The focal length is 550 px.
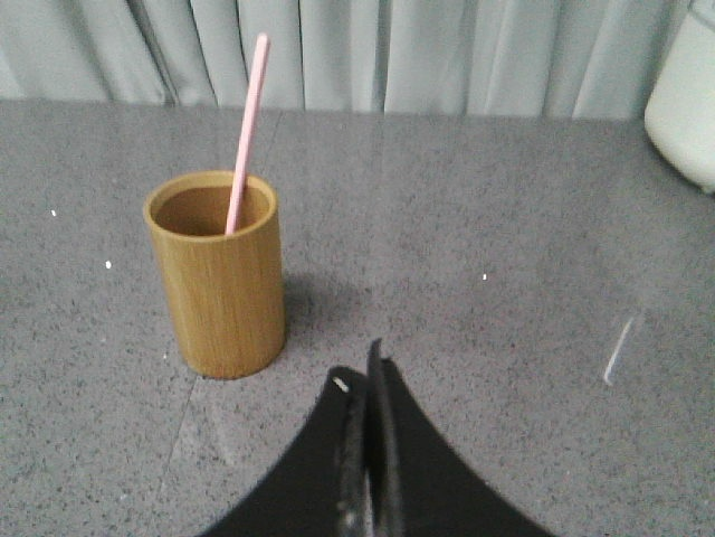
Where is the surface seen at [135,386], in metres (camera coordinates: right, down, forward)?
(-0.156, 0.093, 0.395)

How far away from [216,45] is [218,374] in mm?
472

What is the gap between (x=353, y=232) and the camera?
540 millimetres

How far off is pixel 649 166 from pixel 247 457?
0.564 meters

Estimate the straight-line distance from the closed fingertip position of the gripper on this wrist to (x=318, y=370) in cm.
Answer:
29.8

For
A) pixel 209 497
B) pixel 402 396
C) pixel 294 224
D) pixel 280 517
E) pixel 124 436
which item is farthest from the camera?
pixel 294 224

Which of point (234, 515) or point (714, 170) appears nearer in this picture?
point (234, 515)

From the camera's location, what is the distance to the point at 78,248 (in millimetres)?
511

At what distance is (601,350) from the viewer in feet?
1.414

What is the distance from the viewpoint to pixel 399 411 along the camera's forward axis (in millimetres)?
91

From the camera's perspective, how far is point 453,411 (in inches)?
15.15

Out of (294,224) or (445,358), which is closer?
(445,358)

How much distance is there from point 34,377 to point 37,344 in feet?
0.109

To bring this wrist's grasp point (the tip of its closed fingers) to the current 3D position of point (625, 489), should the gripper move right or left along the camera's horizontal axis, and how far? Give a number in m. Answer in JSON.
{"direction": "right", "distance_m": 0.165}

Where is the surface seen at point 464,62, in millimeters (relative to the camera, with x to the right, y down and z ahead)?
(141, -248, 708)

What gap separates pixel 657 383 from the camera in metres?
0.408

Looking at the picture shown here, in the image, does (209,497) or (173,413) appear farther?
(173,413)

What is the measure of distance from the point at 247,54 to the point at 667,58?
1.638 feet

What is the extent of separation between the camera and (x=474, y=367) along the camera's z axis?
0.415 metres

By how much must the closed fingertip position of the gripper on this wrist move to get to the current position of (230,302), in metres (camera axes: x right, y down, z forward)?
(-0.082, -0.002, 0.235)

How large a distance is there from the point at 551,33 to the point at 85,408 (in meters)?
0.636

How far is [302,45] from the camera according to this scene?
0.699 meters

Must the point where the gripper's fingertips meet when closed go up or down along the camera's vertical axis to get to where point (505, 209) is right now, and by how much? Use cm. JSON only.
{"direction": "up", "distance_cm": 8.0}

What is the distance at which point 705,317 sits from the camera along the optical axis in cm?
46.2

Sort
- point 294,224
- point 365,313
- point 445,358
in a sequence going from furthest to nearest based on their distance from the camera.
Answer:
point 294,224
point 365,313
point 445,358

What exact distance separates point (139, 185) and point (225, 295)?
1.002 feet

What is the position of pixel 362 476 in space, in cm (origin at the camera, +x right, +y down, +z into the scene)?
(0.1, 3.6, 9.0)
